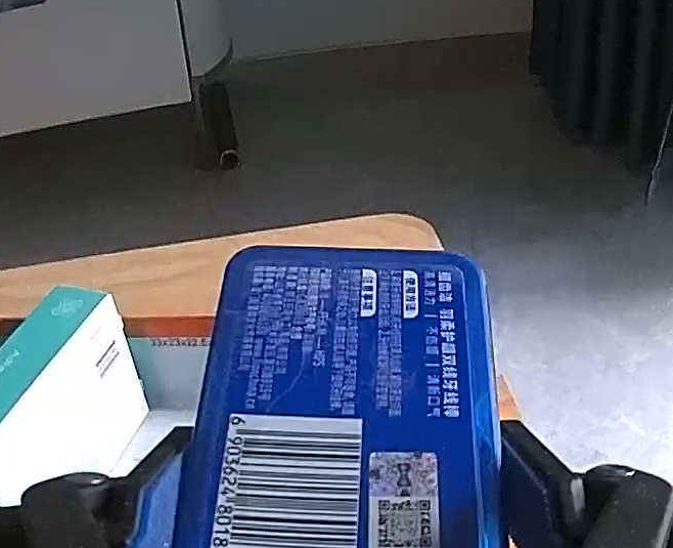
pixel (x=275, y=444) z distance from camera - 11.9 cm.
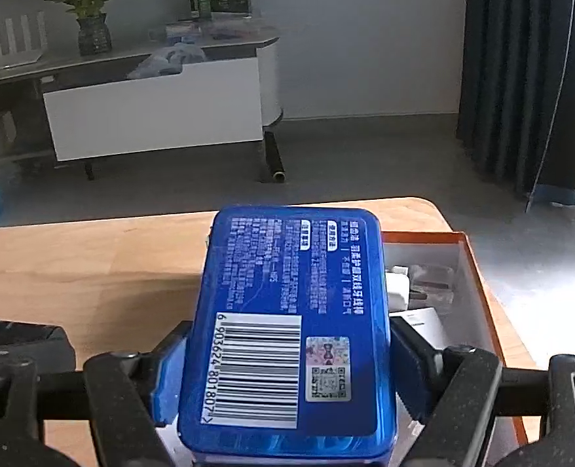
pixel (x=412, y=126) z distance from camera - 169.5 cm.
